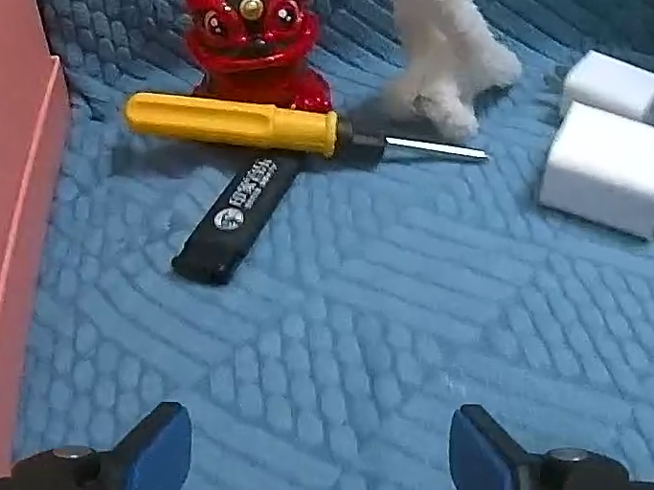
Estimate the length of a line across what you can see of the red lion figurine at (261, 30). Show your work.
Physical size ≈ 6.0 cm
Opposite edges: (186, 42), (319, 21)
Size in the image = √((319 - 186)² + (42 - 21)²) = 135 px
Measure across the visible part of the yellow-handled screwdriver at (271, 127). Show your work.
Physical size ≈ 16.2 cm
Opposite edges: (124, 108), (486, 156)
Size in the image = √((486 - 124)² + (156 - 108)²) = 365 px
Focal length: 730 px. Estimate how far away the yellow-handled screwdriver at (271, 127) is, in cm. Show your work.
Depth = focal length · physical size / size in the image = 730 · 16.2 / 365 = 32.4 cm
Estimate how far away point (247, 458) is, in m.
0.218
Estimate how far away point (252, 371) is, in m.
0.242
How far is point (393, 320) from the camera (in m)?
0.257
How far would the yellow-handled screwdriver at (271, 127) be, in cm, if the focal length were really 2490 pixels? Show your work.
Depth = focal length · physical size / size in the image = 2490 · 16.2 / 365 = 110.5 cm
